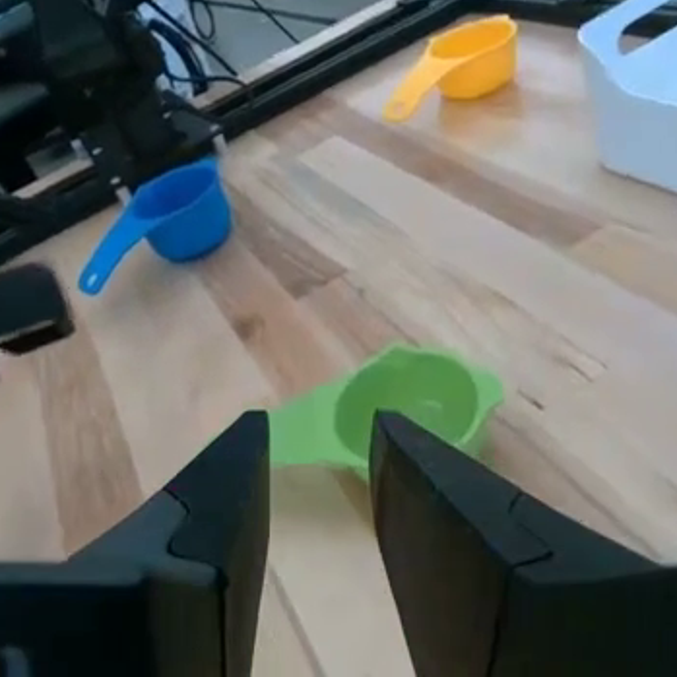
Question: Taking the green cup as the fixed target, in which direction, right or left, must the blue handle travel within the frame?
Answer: right

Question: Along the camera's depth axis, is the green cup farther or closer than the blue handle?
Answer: closer

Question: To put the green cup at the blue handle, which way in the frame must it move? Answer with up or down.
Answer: up

